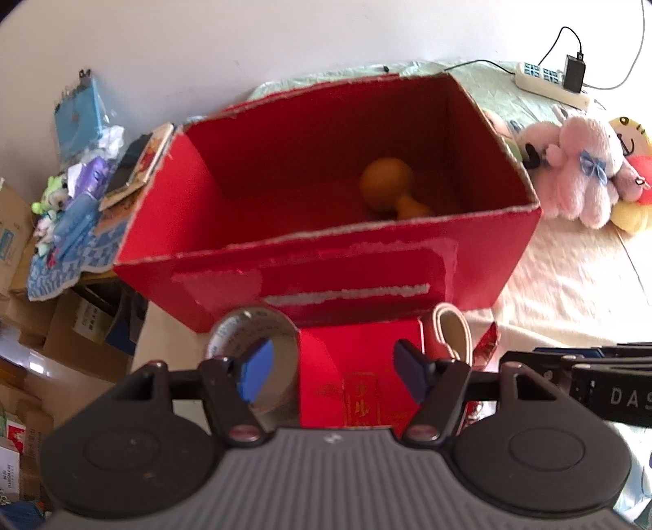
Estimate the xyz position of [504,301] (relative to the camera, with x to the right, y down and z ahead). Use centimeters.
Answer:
(15.5, 2.9, 24.7)

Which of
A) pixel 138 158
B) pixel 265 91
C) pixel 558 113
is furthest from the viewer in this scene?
pixel 265 91

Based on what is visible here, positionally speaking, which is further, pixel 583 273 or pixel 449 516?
pixel 583 273

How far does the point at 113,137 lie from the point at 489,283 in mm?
902

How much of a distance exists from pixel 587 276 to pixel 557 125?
0.18 meters

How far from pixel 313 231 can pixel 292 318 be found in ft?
0.39

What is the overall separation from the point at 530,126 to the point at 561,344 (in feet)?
0.81

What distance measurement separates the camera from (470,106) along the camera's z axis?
0.21 meters

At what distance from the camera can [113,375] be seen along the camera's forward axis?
110.6 centimetres

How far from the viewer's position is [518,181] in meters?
0.16

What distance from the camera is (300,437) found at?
2.30 inches

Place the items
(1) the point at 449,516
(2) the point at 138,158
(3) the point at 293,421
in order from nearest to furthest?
(1) the point at 449,516 < (3) the point at 293,421 < (2) the point at 138,158

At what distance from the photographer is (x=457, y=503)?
3.8 centimetres

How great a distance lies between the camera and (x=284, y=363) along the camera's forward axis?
25.9 cm

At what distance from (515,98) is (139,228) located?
0.59 m

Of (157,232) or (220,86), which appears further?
(220,86)

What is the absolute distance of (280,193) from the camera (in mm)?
375

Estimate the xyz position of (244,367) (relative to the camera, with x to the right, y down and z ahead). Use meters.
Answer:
(-0.033, 0.035, 0.101)

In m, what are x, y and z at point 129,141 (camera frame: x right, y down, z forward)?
(-0.585, -0.366, 0.656)

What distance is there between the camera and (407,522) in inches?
1.39

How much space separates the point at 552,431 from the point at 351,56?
0.70 metres

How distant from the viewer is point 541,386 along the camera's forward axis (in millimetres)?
70

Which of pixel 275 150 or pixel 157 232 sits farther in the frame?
pixel 275 150
